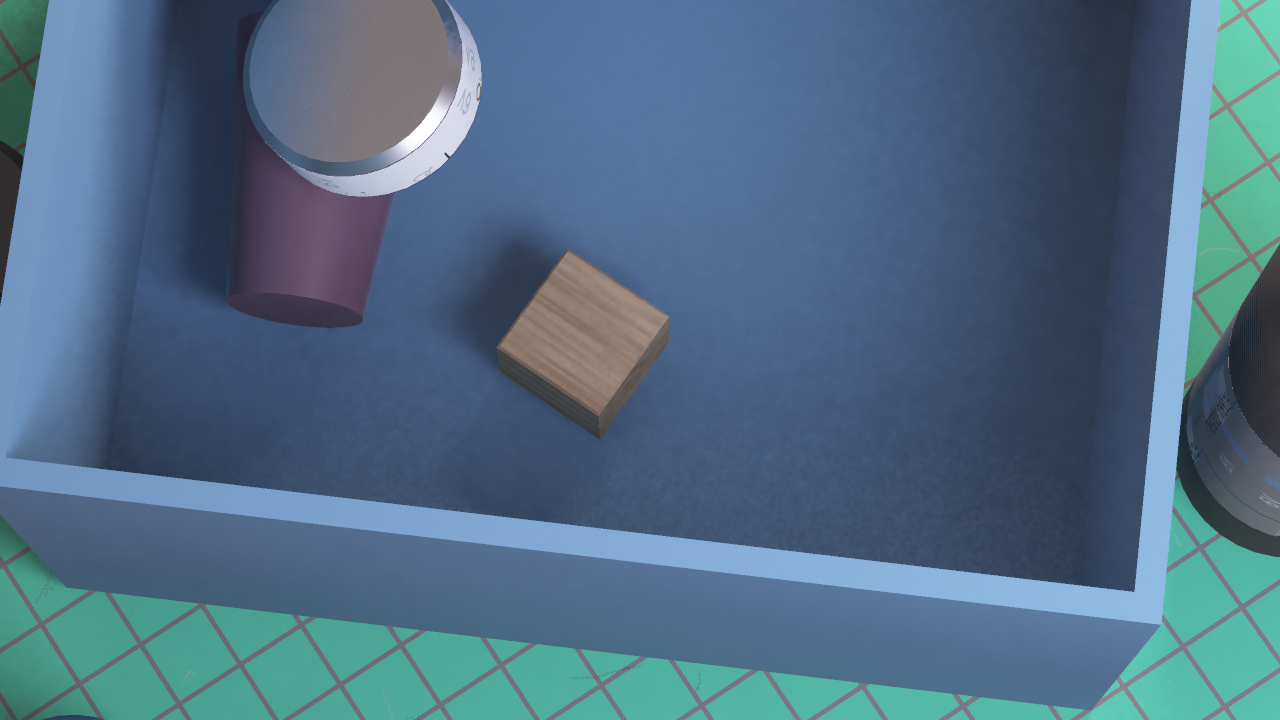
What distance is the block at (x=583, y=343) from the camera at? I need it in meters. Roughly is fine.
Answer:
~1.5 m.
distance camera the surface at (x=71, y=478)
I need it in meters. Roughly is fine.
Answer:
~1.3 m.
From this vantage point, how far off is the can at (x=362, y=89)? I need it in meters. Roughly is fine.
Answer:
~1.5 m.
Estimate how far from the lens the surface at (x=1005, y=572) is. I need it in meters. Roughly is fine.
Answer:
~1.6 m.
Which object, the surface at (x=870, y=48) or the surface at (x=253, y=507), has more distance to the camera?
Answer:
The surface at (x=870, y=48).
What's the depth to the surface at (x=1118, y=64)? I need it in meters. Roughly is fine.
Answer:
~1.6 m.
